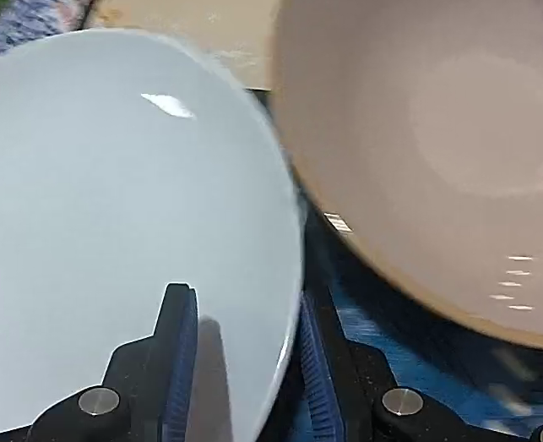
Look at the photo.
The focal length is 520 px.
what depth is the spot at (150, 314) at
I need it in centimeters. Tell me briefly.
The depth is 13.7 centimetres.
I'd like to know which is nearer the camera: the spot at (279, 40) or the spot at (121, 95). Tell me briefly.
The spot at (279, 40), I think.
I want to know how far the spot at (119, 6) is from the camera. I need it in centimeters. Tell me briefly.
Roughly 22.1 centimetres.
